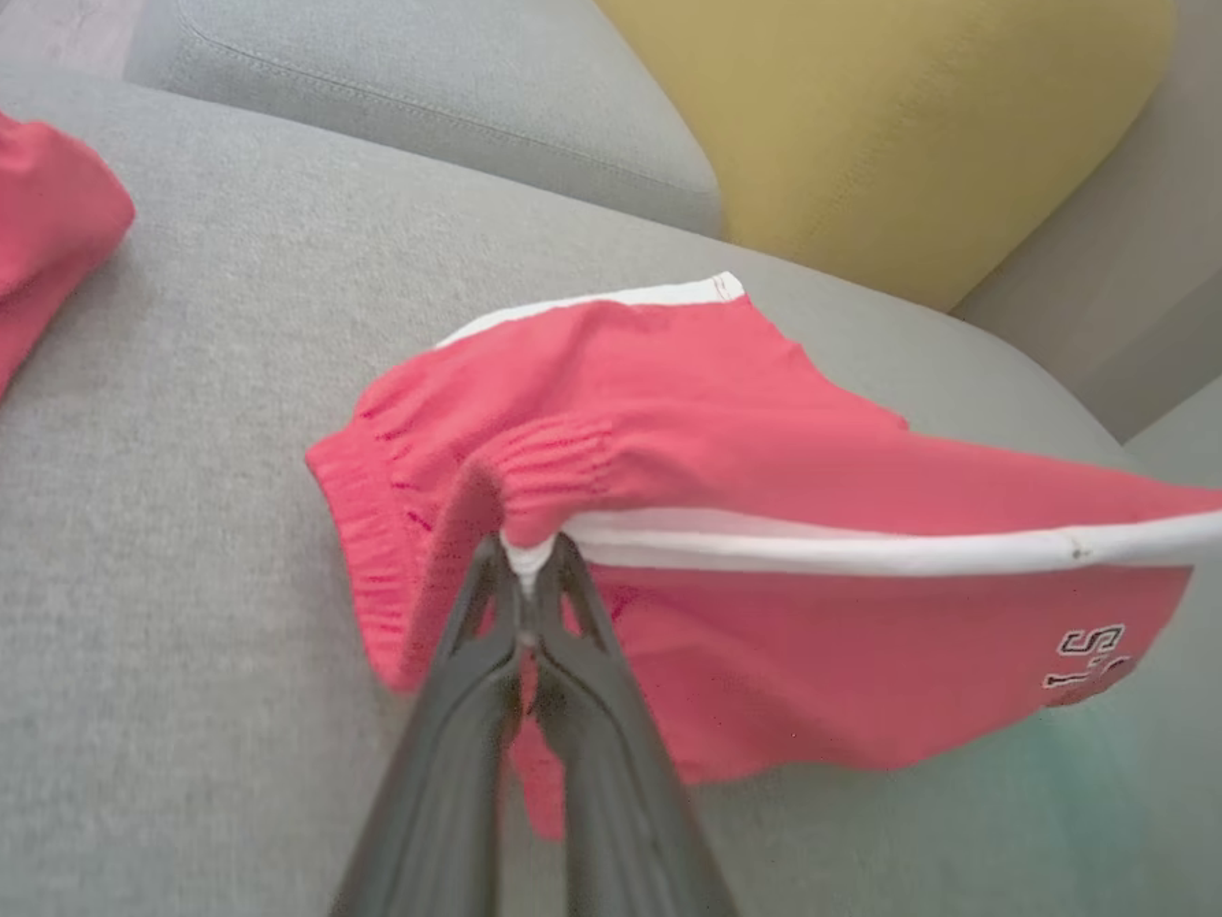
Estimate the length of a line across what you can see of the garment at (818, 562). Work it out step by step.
Actual span ≈ 27.6 cm
Edge pixels: (354, 414), (1134, 663)
Span in pixels = sqrt((1134 - 354)^2 + (663 - 414)^2) = 819 px
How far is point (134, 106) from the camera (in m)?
0.319
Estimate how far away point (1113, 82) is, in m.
0.591
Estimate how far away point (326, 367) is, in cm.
24.7
